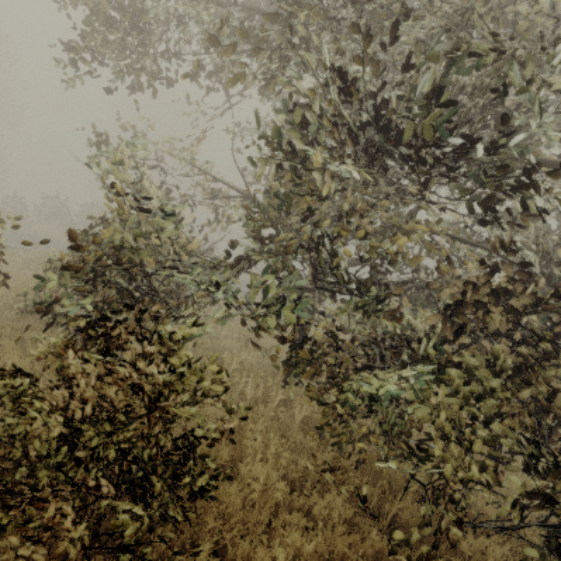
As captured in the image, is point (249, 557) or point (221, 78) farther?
point (221, 78)

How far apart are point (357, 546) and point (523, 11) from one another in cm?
509

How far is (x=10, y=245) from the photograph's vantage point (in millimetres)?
18553

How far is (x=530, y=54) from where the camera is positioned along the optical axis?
10.9 ft

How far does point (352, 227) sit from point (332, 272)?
1692 millimetres

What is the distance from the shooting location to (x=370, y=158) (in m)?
4.45

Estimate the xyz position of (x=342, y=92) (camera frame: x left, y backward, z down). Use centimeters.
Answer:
(-51, -387, -157)

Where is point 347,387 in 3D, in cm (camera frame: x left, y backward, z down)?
(-66, -446, 107)

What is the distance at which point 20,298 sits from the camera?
932 centimetres

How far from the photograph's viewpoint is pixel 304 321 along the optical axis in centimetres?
510

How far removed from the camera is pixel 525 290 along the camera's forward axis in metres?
4.38

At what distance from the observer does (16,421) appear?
120 inches

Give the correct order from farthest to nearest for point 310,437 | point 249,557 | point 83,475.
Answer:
point 310,437 > point 249,557 > point 83,475

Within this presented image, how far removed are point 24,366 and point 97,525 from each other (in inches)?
125

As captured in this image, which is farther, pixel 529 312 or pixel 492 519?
pixel 492 519

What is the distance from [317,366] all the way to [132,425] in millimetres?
2815

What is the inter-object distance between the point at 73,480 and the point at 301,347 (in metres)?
3.11

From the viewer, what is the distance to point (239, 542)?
4.21 metres

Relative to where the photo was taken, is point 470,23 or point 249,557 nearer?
point 249,557

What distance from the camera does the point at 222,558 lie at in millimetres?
4267

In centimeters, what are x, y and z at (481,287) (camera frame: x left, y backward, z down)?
(-190, -439, 8)

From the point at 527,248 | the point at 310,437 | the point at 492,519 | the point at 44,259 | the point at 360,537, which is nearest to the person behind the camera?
the point at 360,537
